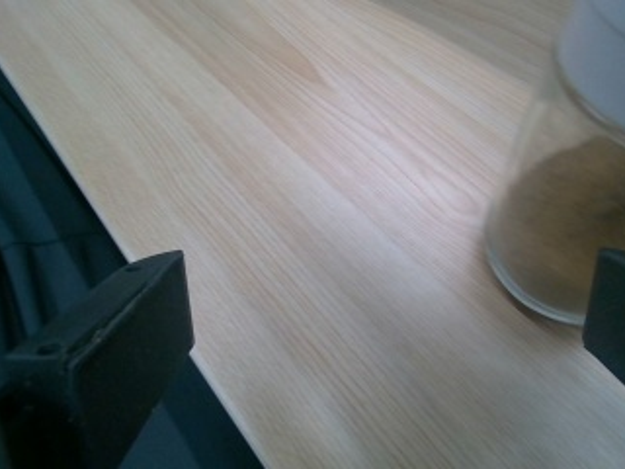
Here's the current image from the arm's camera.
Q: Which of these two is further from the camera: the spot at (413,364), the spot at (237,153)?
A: The spot at (237,153)
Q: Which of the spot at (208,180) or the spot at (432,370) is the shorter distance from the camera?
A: The spot at (432,370)
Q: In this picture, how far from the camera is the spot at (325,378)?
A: 14.3 centimeters
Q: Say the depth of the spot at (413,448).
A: 12.8 centimeters
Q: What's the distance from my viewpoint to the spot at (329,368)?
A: 14.4 centimeters
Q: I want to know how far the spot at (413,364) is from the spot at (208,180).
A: 11.7 centimeters
